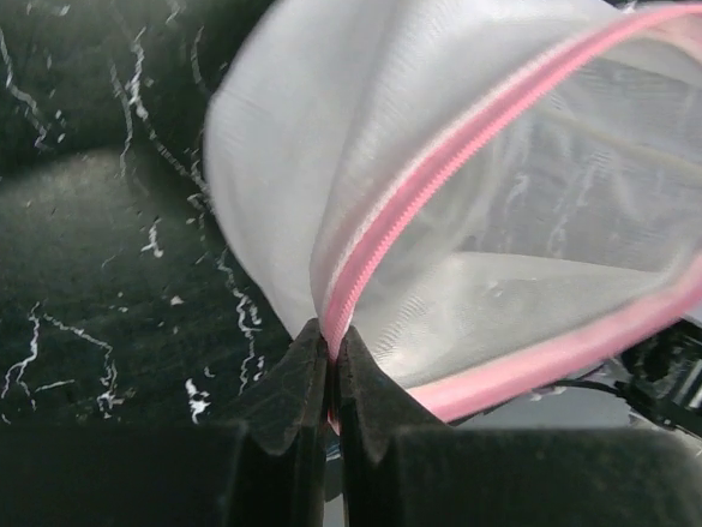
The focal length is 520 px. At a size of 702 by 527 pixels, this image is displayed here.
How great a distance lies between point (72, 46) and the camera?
0.191 metres

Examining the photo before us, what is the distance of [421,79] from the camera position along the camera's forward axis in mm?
126

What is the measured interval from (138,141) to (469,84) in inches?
6.03

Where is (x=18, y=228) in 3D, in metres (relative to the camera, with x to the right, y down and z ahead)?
(-0.135, -0.014, 0.206)

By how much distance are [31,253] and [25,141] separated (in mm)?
47

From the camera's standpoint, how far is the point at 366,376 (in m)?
0.099

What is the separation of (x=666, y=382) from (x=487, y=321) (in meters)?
0.300

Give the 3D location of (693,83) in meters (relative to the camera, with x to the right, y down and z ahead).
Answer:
(0.115, -0.061, 0.176)

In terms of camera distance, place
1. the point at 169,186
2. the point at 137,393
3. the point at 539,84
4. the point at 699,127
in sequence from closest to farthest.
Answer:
the point at 539,84
the point at 699,127
the point at 169,186
the point at 137,393

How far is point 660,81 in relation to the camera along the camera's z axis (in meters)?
0.175

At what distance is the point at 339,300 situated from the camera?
0.382ft

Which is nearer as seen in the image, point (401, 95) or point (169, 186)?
point (401, 95)

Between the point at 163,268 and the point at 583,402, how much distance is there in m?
0.570

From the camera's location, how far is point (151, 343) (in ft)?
0.863

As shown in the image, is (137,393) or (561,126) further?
(137,393)

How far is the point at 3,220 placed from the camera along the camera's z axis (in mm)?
202

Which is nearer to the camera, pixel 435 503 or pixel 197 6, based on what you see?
pixel 435 503

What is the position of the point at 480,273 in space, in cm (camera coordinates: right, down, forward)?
(4.9, 0.4, 19.8)

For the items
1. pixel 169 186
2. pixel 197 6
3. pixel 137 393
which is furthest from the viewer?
pixel 137 393

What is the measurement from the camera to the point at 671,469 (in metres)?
0.032

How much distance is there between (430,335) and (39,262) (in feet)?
0.542

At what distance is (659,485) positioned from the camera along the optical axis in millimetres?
31

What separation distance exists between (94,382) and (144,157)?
116mm
